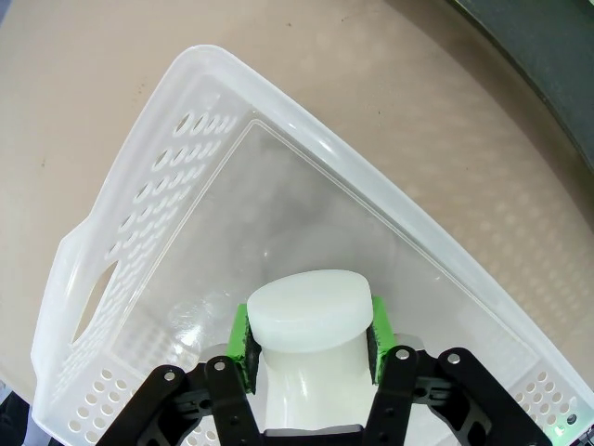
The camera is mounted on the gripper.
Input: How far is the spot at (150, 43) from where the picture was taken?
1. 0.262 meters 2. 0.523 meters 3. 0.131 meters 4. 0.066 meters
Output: 3
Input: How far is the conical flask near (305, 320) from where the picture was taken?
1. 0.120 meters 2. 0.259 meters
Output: 1
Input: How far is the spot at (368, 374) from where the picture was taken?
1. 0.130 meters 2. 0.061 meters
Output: 1
